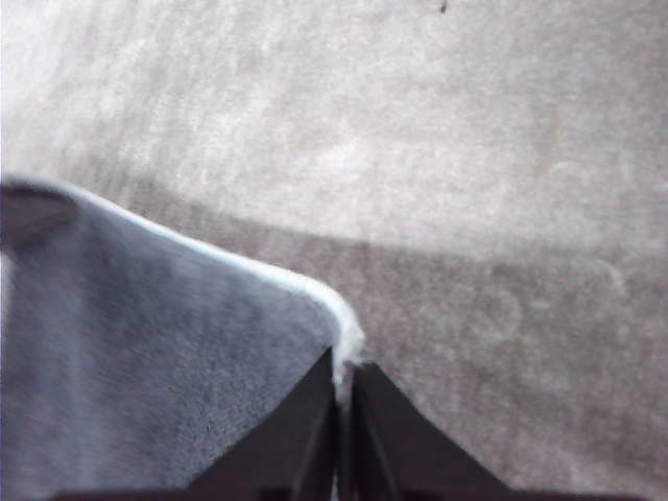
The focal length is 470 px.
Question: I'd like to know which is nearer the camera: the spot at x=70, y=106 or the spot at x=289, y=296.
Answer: spot at x=289, y=296

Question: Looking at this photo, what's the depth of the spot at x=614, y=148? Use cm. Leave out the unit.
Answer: 11.6

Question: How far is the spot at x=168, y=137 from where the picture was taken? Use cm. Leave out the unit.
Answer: 23.6

